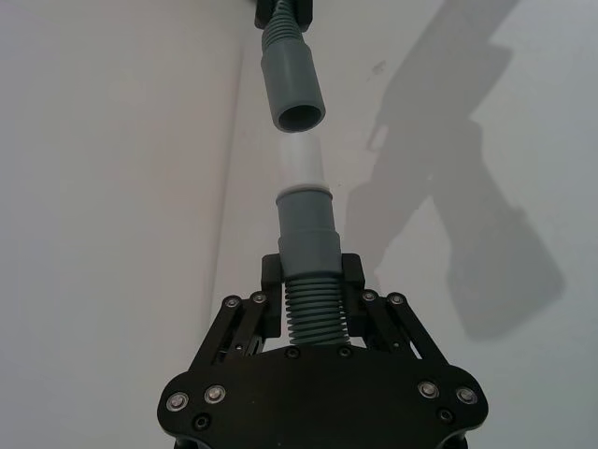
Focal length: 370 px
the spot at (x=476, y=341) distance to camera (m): 0.22
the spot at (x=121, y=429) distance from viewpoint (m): 0.48
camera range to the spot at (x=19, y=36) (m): 0.52
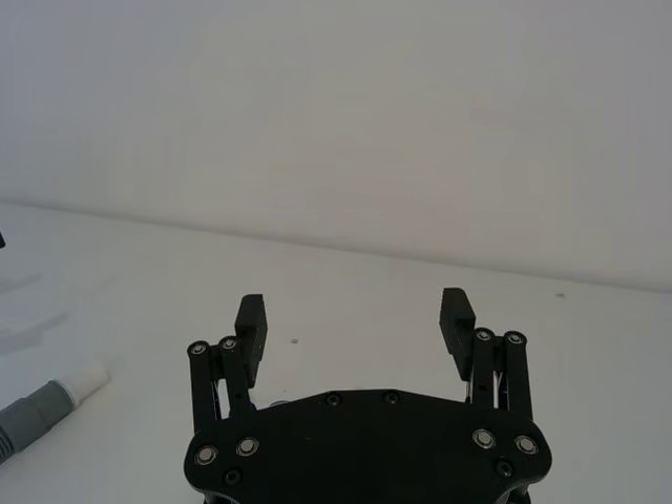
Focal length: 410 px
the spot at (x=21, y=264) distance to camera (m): 0.45
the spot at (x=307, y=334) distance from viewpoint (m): 0.37
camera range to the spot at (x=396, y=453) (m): 0.10
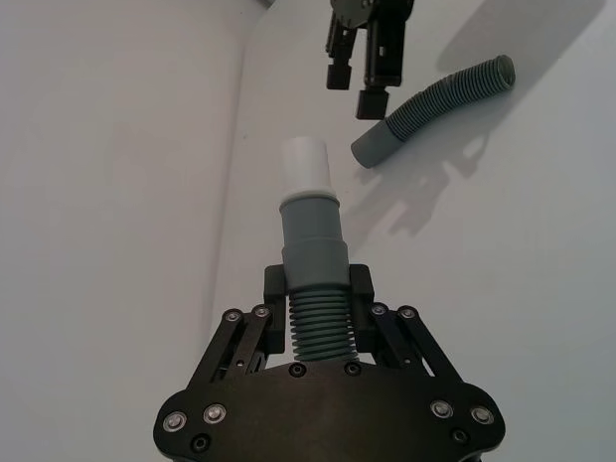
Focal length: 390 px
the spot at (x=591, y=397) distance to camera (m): 0.18
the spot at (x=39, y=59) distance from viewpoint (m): 0.52
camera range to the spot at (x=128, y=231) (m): 0.51
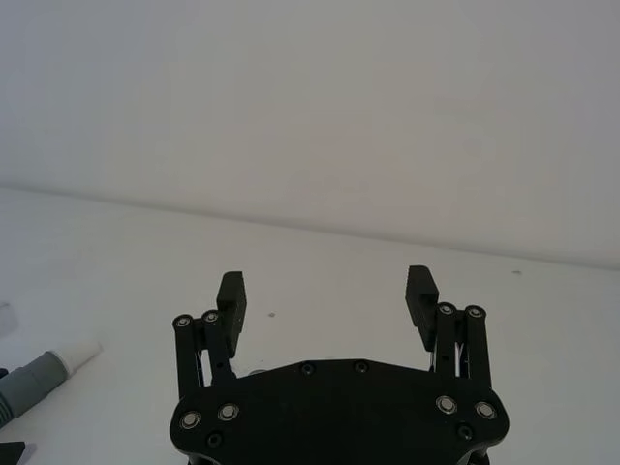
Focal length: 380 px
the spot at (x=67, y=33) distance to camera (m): 0.45
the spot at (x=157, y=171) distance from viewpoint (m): 0.53
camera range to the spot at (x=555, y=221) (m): 0.46
